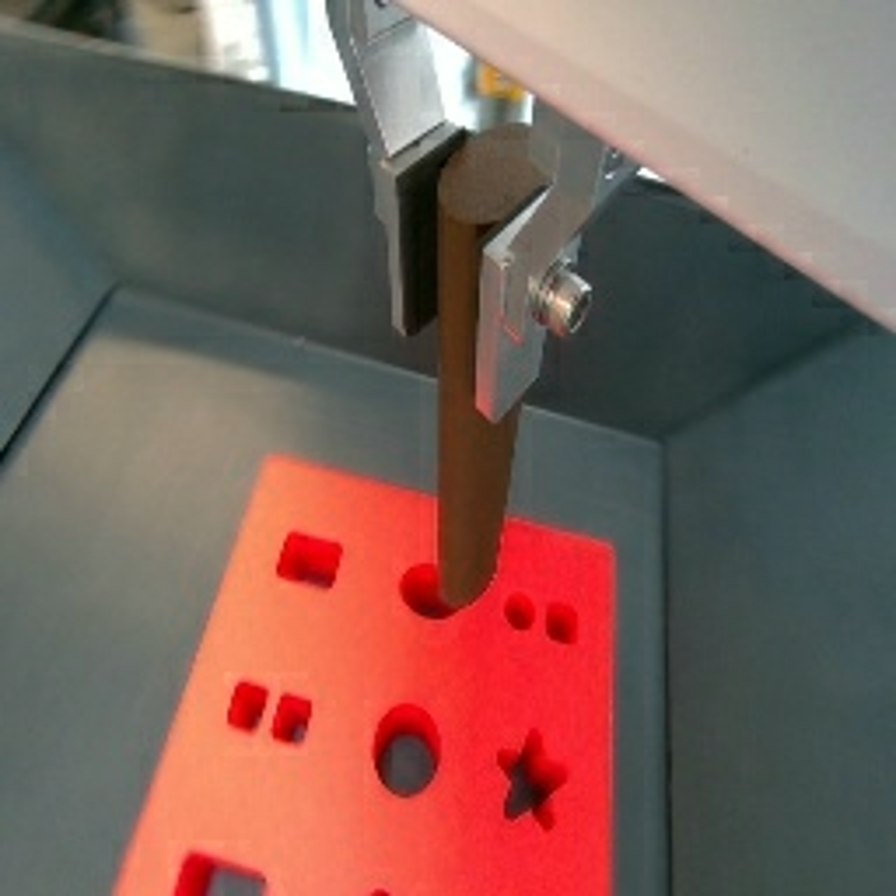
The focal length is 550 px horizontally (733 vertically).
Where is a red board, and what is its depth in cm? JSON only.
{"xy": [323, 649], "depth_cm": 30.9}
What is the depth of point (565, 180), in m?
0.100
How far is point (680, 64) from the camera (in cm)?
6.3
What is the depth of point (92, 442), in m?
0.417
